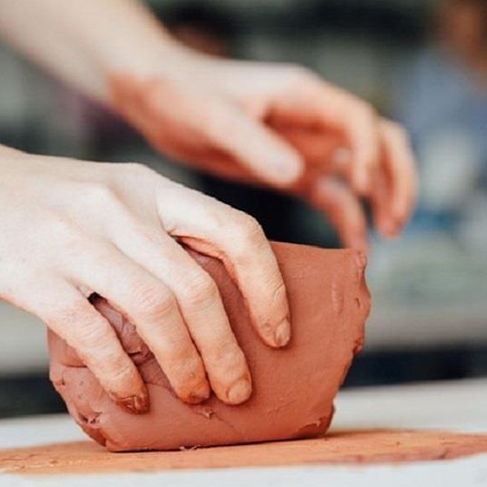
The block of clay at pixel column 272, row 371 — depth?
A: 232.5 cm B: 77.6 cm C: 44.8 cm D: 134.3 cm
B
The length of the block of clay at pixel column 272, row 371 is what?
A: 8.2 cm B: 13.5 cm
B
